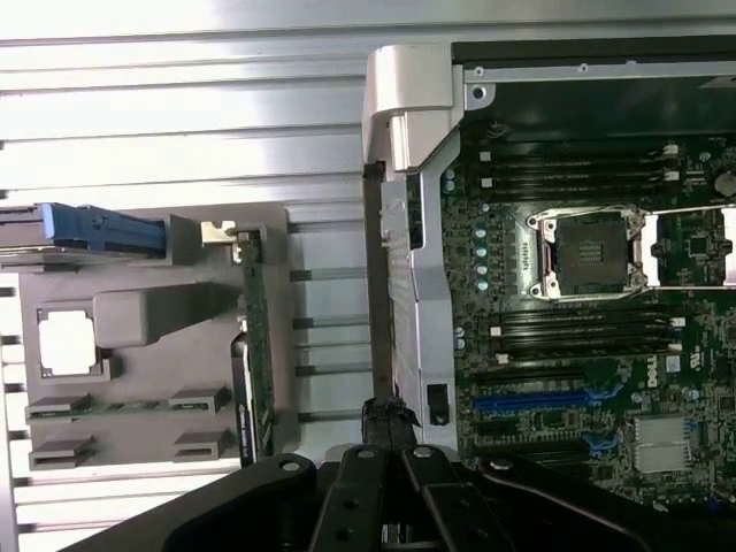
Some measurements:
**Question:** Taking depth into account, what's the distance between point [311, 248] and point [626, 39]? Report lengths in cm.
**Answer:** 25.2 centimetres.

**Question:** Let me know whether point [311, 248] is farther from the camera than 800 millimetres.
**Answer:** No.

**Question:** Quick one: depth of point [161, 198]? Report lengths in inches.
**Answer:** 14.7 inches.

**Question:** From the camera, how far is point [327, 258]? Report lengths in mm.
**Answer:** 377 millimetres.

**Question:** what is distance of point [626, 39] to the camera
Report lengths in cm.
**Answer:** 21.0 centimetres.

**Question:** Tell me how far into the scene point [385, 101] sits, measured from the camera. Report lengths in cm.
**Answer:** 21.1 centimetres.

